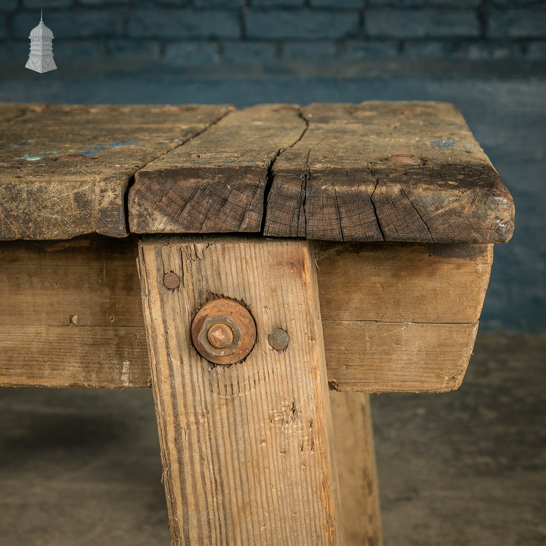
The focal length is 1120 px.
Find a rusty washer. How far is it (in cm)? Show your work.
Location: (223, 331)
Edges: (211, 301), (236, 361)
Size in pixels = √((236 − 211)² + (361 − 301)²) = 65 px
Real size ≈ 3.8 cm
Depth = focal length × real size / size in pixels = 1120 × 3.8 / 65 = 65.5 cm
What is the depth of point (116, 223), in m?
0.644
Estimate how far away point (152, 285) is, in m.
0.650
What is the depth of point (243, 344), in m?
0.651
